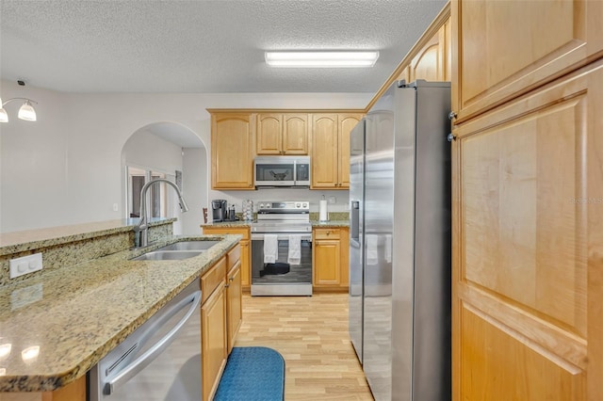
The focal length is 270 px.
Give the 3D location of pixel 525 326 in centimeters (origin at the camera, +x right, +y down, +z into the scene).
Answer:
(62, 35, 74)

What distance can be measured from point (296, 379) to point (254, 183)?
241cm

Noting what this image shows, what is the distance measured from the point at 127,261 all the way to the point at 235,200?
105 inches

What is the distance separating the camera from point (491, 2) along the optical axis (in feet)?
2.85

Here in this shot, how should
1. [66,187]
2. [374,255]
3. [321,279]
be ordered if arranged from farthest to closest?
[66,187] > [321,279] > [374,255]

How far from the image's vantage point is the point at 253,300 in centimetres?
325

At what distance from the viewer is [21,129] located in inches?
143

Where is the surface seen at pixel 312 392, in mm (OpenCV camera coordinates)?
(69, 1235, 1716)

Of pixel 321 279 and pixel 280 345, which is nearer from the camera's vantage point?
pixel 280 345

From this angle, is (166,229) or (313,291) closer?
(166,229)

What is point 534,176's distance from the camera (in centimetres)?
71

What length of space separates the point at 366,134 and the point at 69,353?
1.65 metres

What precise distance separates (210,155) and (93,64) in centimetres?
166

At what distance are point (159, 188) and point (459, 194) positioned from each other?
20.6ft

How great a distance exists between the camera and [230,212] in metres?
3.89

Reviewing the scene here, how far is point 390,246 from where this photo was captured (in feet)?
4.23

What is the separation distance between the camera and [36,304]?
85 centimetres

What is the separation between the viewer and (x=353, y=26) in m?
2.47

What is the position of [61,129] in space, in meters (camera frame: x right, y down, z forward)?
(-3.58, -1.06, 3.99)

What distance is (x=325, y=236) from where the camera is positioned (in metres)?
3.41

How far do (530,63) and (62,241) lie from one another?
74.2 inches

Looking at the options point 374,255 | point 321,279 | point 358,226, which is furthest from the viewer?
point 321,279

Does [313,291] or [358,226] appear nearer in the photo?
[358,226]
